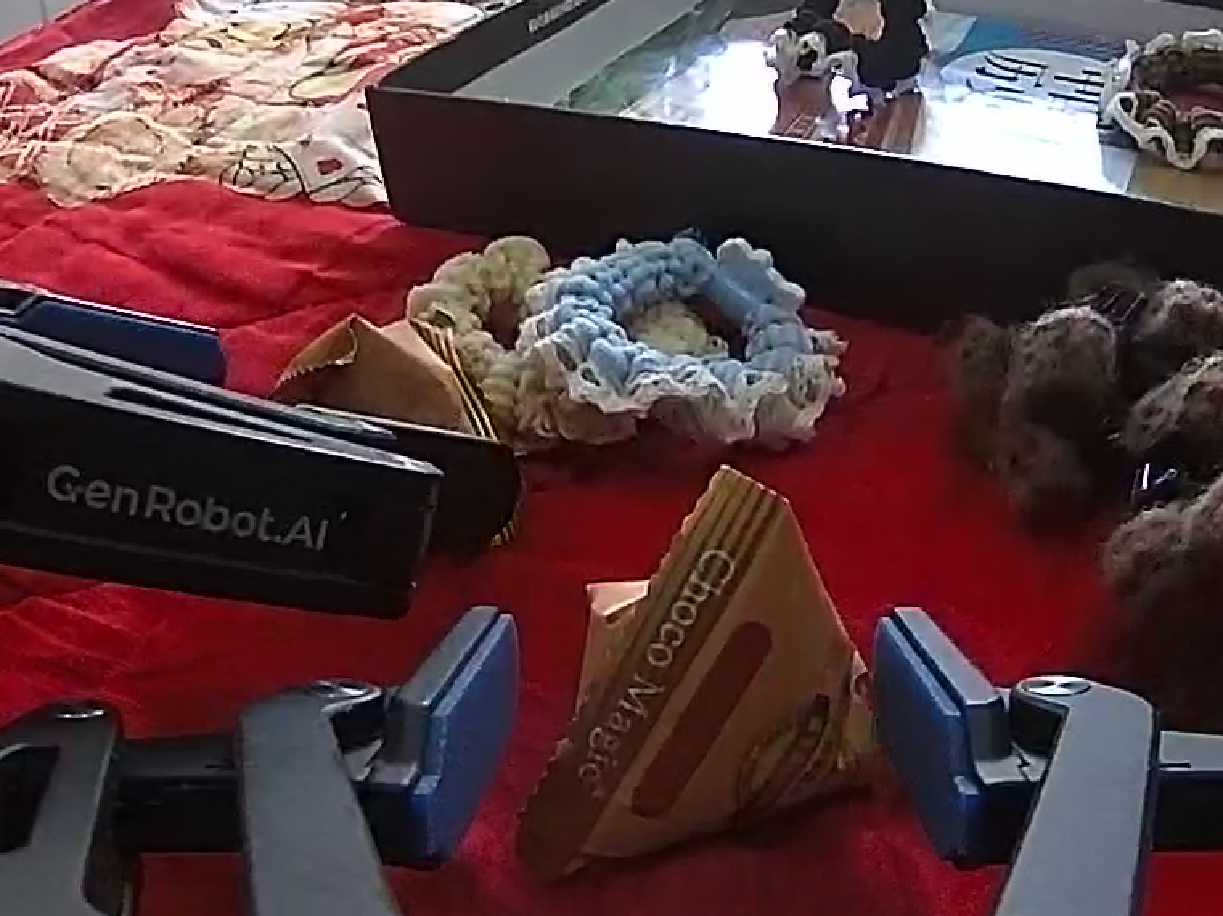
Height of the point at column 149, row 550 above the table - 6.7 cm
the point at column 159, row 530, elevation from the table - 6.8 cm
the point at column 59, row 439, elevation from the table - 8.1 cm
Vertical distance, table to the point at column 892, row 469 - 0.0 cm
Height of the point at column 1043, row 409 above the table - 2.3 cm
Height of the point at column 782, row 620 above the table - 3.9 cm
